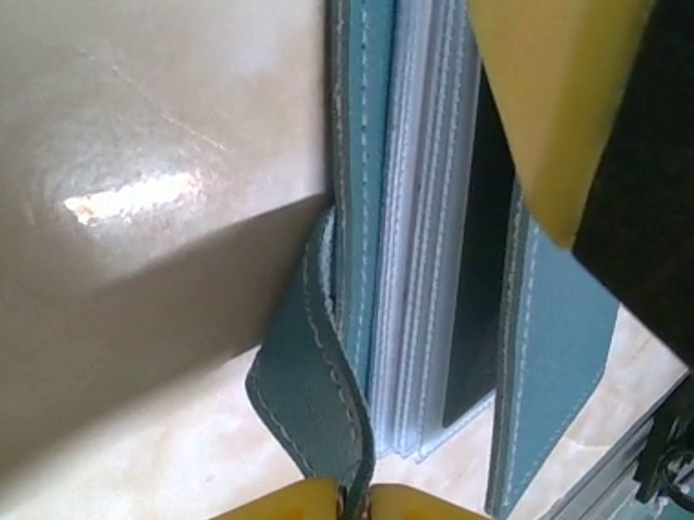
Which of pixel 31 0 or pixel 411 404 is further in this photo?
pixel 411 404

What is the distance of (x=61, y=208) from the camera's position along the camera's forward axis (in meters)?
0.081

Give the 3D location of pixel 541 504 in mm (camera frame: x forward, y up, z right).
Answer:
(277, -94, 75)

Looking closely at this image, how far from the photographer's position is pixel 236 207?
10.0cm

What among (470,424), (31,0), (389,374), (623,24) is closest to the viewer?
(623,24)

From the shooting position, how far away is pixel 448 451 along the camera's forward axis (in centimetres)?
18.6

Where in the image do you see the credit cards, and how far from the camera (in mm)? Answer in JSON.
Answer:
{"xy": [426, 179], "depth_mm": 108}

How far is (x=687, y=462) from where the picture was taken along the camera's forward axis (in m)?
0.389

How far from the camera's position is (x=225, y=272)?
0.103 m

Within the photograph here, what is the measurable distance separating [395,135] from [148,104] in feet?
0.124

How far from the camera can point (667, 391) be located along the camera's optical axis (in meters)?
0.362

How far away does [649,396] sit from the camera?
1.099ft

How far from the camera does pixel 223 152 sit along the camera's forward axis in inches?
3.71

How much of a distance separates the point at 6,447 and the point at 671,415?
349 millimetres

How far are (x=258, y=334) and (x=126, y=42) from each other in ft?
0.169

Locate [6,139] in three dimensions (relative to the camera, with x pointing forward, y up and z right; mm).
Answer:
(73, 12, -35)

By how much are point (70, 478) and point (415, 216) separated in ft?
0.204

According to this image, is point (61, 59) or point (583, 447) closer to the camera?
point (61, 59)
